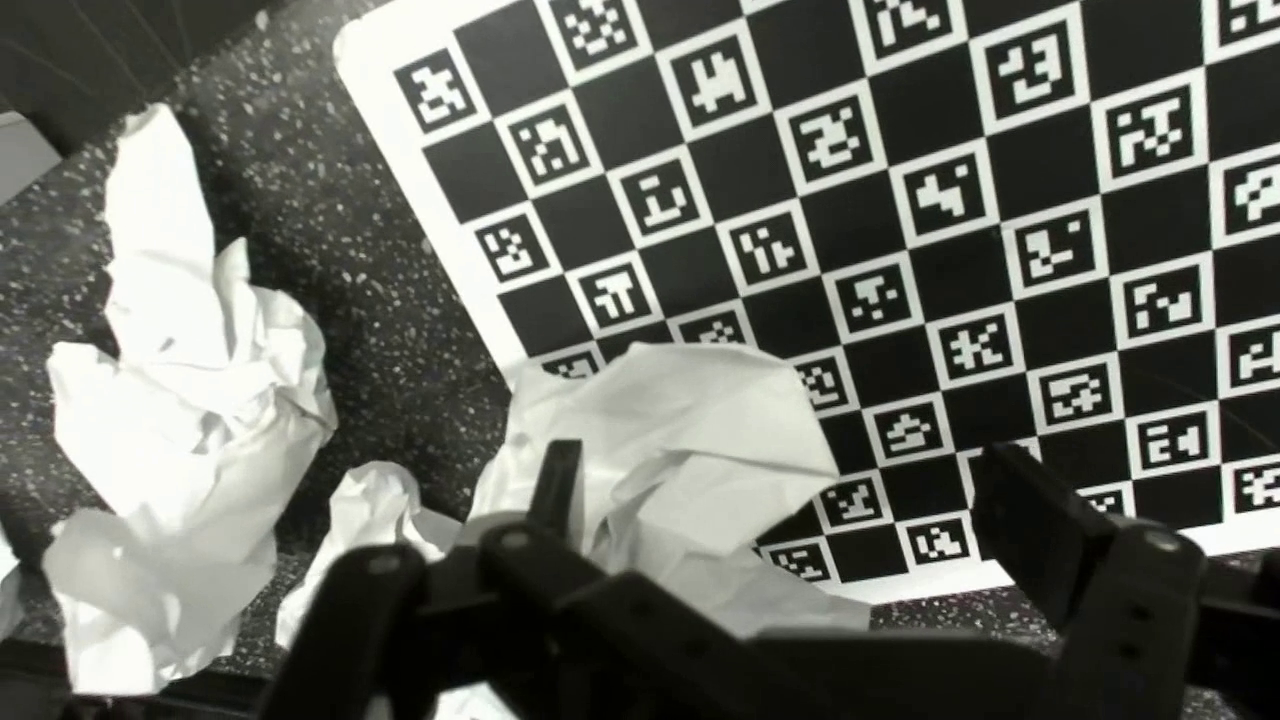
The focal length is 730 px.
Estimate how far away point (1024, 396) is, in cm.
18.3
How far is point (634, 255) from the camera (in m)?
0.179
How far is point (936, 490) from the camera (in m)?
0.201
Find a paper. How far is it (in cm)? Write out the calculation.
Location: (193, 421)
Endpoints: (185, 676), (197, 178)
Size in the image = sqrt((197 - 185)**2 + (676 - 178)**2) = 498 px
True size ~ 13.9 cm
Depth = focal length * true size / size in the image = 730 * 13.9 / 498 = 20.4 cm
